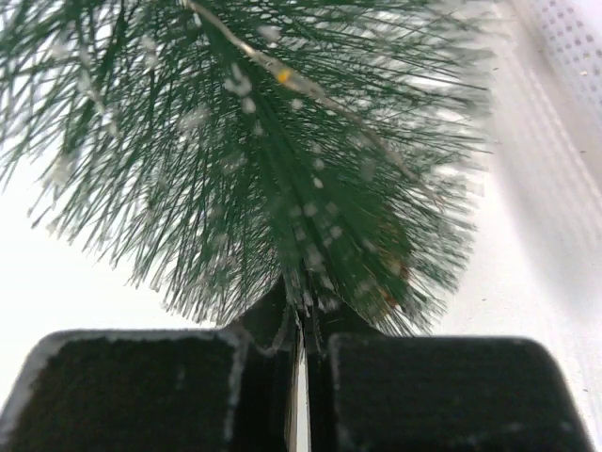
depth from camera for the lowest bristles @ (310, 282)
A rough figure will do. 115 millimeters.
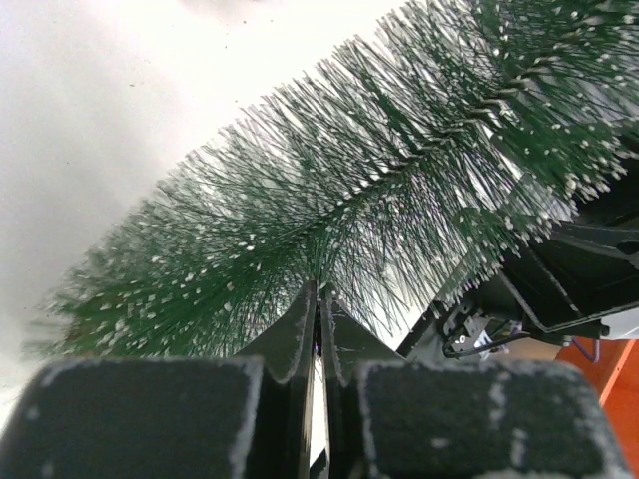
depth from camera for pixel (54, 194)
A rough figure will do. 271 millimeters.
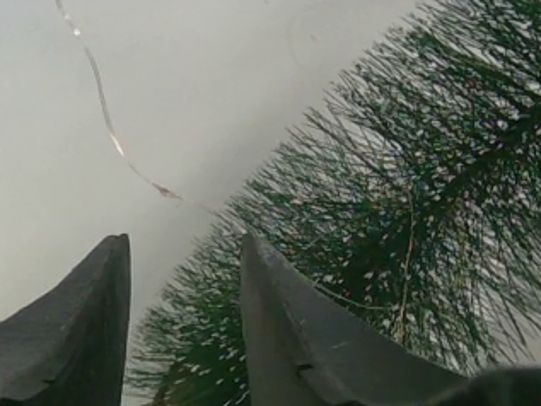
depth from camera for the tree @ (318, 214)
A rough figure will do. 243 millimeters.
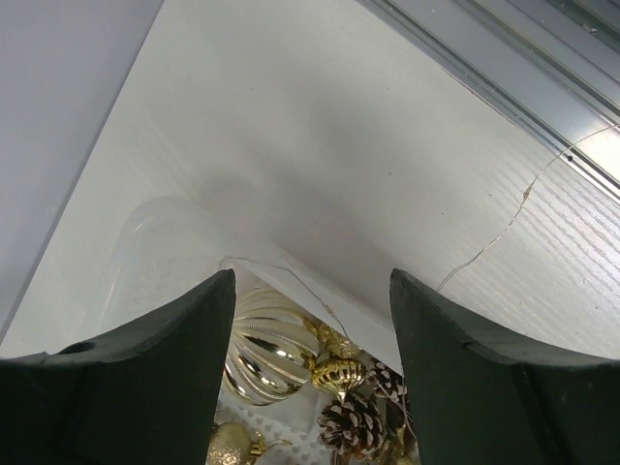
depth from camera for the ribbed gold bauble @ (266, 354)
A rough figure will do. 233 millimeters.
